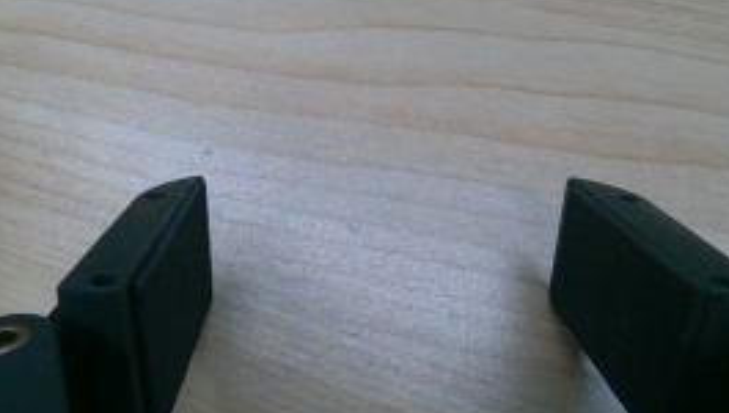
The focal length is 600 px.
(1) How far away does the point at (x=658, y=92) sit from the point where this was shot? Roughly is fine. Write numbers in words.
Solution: Fourteen centimetres.
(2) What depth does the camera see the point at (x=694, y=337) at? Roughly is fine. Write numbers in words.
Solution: Seven centimetres.
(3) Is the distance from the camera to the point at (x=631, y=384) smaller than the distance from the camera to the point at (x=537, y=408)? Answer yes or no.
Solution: Yes.
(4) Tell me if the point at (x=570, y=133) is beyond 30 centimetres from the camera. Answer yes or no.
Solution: No.
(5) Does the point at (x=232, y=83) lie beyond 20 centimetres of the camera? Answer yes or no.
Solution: No.
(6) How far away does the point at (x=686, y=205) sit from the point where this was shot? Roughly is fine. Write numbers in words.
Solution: Twelve centimetres.
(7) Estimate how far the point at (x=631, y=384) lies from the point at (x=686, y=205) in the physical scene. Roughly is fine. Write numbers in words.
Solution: Six centimetres.
